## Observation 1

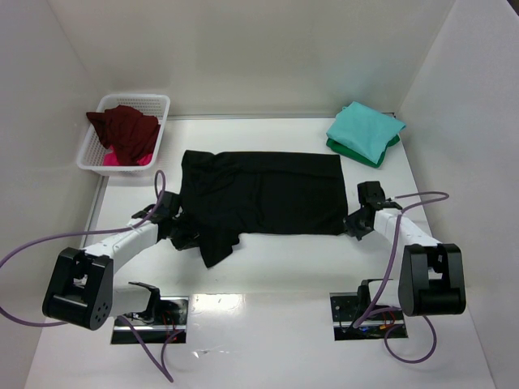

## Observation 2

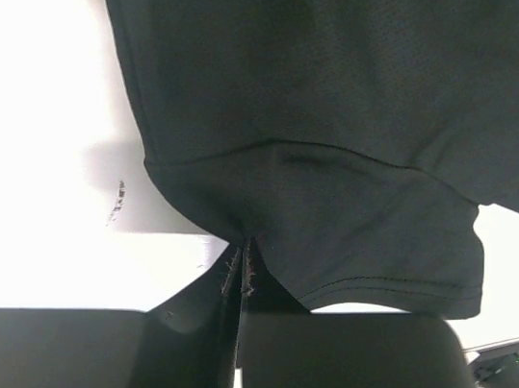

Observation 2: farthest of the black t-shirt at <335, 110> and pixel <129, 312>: the black t-shirt at <335, 110>
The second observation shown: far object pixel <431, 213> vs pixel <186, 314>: pixel <431, 213>
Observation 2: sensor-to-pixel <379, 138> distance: 142 millimetres
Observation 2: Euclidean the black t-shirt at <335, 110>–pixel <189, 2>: 58 millimetres
